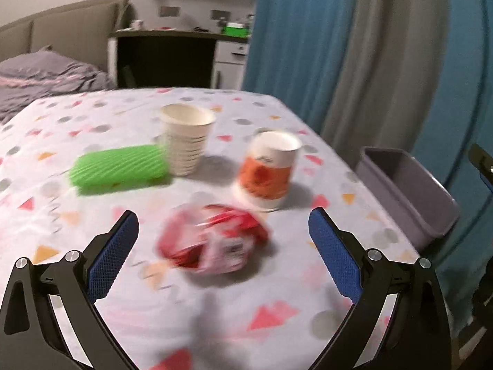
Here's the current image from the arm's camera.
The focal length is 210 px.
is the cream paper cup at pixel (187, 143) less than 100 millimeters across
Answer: Yes.
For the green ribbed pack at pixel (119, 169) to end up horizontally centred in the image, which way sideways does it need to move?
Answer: Right.
